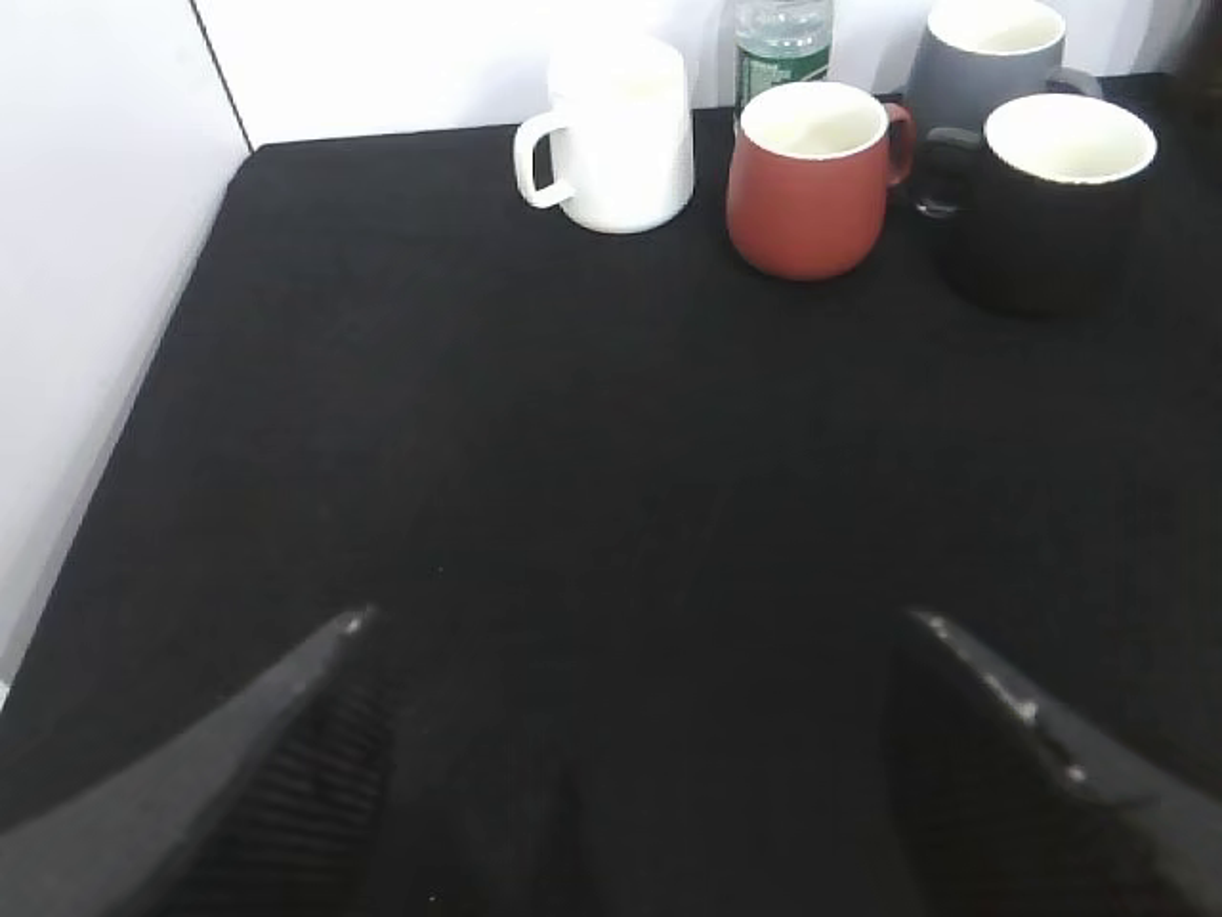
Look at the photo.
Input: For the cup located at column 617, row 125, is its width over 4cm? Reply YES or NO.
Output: YES
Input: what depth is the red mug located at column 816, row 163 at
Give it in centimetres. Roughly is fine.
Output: 47cm
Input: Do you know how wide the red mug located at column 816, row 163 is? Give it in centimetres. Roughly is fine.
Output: 8cm
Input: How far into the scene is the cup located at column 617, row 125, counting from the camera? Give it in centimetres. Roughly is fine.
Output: 52cm
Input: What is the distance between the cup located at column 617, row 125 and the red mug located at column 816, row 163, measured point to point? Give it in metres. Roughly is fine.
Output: 0.12m
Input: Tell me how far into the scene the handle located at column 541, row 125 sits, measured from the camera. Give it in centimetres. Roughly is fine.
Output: 52cm
